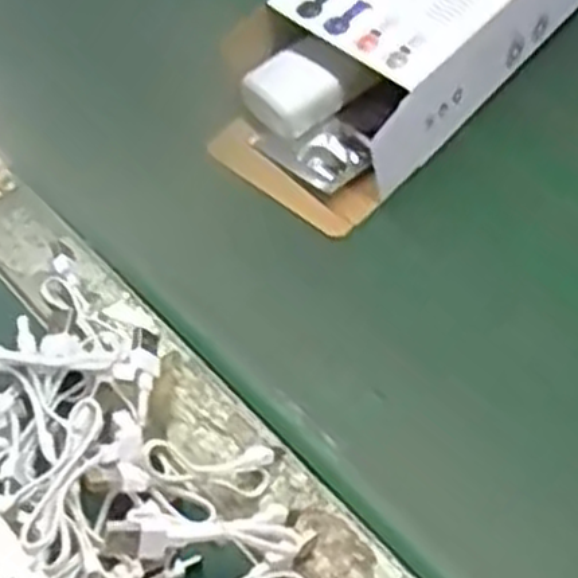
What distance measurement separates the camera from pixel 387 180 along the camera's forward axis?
18.93 inches

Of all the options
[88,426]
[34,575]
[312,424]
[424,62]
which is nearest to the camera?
[34,575]

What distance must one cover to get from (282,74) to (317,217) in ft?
0.262

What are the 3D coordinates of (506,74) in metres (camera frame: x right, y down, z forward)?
(0.119, -0.118, 0.519)

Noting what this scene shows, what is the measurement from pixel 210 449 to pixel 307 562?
63 millimetres

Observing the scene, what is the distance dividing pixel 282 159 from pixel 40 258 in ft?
0.433

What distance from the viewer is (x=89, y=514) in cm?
37.1

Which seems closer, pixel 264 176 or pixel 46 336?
pixel 46 336

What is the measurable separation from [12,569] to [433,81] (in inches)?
11.69

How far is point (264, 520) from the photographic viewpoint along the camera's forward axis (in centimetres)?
36.4

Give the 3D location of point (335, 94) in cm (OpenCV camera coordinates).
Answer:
(2.4, -10.2, 49.6)

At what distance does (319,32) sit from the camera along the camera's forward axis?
0.486 m

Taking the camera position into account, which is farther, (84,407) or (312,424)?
(312,424)

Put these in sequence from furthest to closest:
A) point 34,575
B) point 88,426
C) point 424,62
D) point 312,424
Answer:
point 424,62
point 312,424
point 88,426
point 34,575

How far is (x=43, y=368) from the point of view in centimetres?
40.1

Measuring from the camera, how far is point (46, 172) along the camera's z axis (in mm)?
493

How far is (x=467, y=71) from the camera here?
49.2 centimetres

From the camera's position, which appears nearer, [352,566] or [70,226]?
[352,566]

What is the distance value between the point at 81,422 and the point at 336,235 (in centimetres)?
16.1

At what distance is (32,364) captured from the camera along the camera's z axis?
0.400 meters

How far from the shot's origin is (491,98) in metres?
0.515

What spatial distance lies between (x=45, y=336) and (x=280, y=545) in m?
0.133

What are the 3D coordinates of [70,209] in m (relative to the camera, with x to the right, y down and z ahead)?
(-0.110, -0.040, 0.481)
